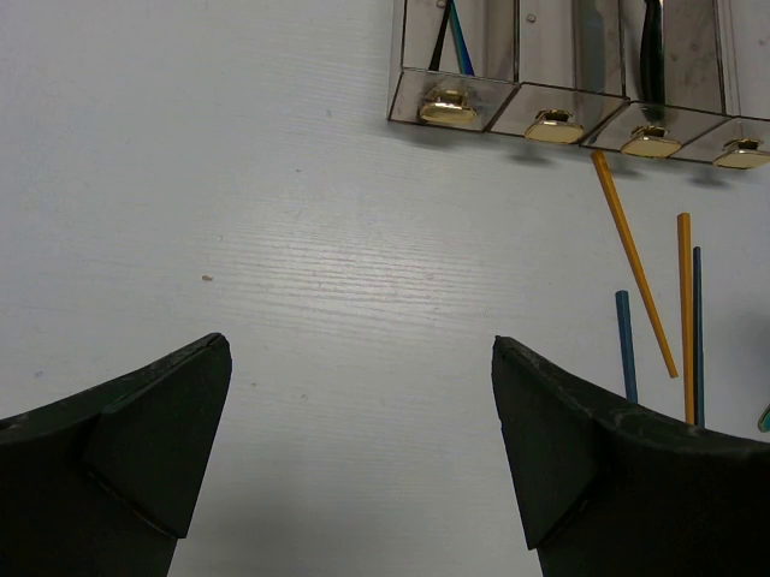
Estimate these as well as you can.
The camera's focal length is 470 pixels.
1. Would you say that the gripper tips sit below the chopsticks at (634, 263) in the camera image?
Yes.
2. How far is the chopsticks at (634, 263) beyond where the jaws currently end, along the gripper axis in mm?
171 mm forward.
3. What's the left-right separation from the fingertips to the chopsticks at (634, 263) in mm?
For the chopsticks at (634, 263): 207 mm right.
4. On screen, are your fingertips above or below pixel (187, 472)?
In the picture, the fingertips are above pixel (187, 472).
